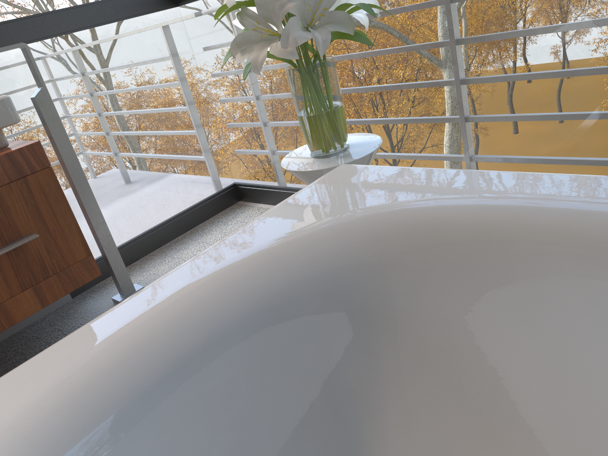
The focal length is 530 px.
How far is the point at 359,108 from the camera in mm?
36999

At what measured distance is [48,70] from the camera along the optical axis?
24.7 ft

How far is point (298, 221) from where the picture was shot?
3.53 ft

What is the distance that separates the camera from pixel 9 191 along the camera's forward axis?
5.10 ft

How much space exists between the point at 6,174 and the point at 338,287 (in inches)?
44.3

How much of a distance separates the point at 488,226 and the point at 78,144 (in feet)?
25.3

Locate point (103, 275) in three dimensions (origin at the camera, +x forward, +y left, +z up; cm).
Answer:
(230, 88, -23)

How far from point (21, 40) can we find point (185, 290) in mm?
1568

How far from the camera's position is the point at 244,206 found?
2.72 meters

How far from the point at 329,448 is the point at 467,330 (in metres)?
0.33

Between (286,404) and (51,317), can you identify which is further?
(51,317)

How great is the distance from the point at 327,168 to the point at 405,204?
0.44 m

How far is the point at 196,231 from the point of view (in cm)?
256

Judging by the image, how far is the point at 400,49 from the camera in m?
5.43

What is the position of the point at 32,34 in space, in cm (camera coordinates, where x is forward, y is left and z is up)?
(200, 103, 71)

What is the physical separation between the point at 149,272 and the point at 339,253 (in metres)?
1.48

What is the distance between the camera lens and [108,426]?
742 mm

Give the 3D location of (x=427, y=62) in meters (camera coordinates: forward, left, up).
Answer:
(33.51, -7.84, 10.23)

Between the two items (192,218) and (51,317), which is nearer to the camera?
(51,317)

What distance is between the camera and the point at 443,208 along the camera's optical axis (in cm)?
98

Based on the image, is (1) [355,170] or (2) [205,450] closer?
(2) [205,450]

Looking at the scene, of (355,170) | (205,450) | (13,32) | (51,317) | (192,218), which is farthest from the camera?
(192,218)

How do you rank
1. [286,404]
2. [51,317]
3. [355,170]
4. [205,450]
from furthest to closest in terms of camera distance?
[51,317] > [355,170] > [286,404] > [205,450]
